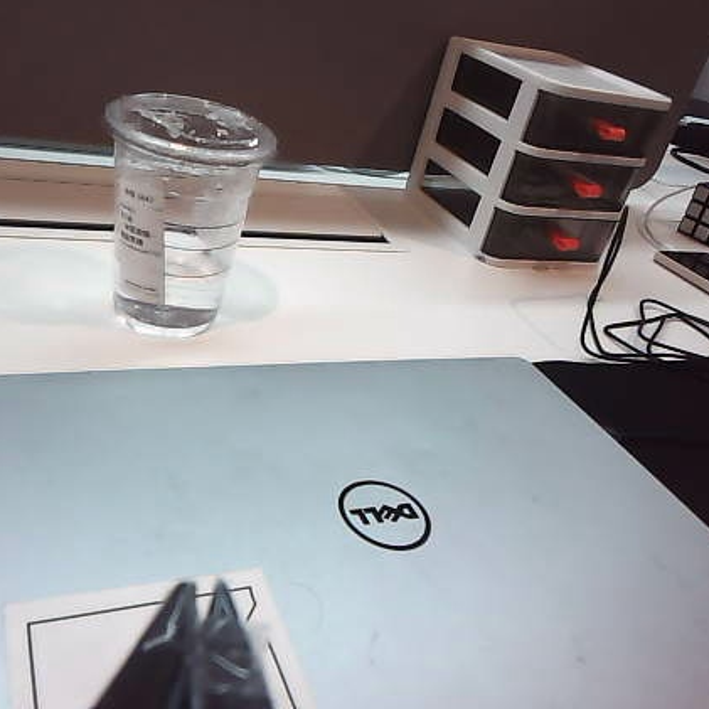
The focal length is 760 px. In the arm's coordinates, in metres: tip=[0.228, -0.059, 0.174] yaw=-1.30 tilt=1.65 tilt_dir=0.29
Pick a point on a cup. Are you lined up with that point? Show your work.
Cup: at (189, 154)
Going straight down, the gripper lands: below the image
Error right in the image ≈ -0.036 m
Error up in the image ≈ 0.315 m
Image right, in the arm's axes = (cos(yaw), sin(yaw)) = (cos(-1.30), sin(-1.30)) = (0.267, -0.964)
Image up, in the arm's axes = (-sin(yaw), cos(yaw)) = (0.964, 0.267)
Move = error right · image right + error up · image up = -0.036 · (0.267, -0.964) + 0.315 · (0.964, 0.267) = (0.294, 0.119) m
Goal = tip + move = (0.228, -0.059) + (0.294, 0.119) = (0.522, 0.060) m
Distance to move = √(0.294² + 0.119²) = 0.317 m
Lined up (within 0.02 m)? 0.317 ≥ 0.02, so no
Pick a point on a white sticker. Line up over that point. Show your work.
White sticker: at (140, 196)
Going straight down, the gripper lands: below the image
Error right in the image ≈ -0.060 m
Error up in the image ≈ 0.323 m
Image right, in the arm's axes = (cos(yaw), sin(yaw)) = (cos(-1.30), sin(-1.30)) = (0.267, -0.964)
Image up, in the arm's axes = (-sin(yaw), cos(yaw)) = (0.964, 0.267)
Move = error right · image right + error up · image up = -0.060 · (0.267, -0.964) + 0.323 · (0.964, 0.267) = (0.295, 0.144) m
Goal = tip + move = (0.228, -0.059) + (0.295, 0.144) = (0.523, 0.085) m
Distance to move = √(0.295² + 0.144²) = 0.328 m
Lined up before moving (within 0.02 m)? 0.328 ≥ 0.02, so no
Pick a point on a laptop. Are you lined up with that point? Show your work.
Laptop: at (462, 548)
Going straight down, the gripper lands: below the image
Error right in the image ≈ 0.107 m
Error up in the image ≈ 0.176 m
Image right, in the arm's axes = (cos(yaw), sin(yaw)) = (cos(-1.30), sin(-1.30)) = (0.267, -0.964)
Image up, in the arm's axes = (-sin(yaw), cos(yaw)) = (0.964, 0.267)
Move = error right · image right + error up · image up = 0.107 · (0.267, -0.964) + 0.176 · (0.964, 0.267) = (0.198, -0.056) m
Goal = tip + move = (0.228, -0.059) + (0.198, -0.056) = (0.426, -0.115) m
Distance to move = √(0.198² + (-0.056)²) = 0.206 m
Lined up (within 0.02 m)? 0.206 ≥ 0.02, so no
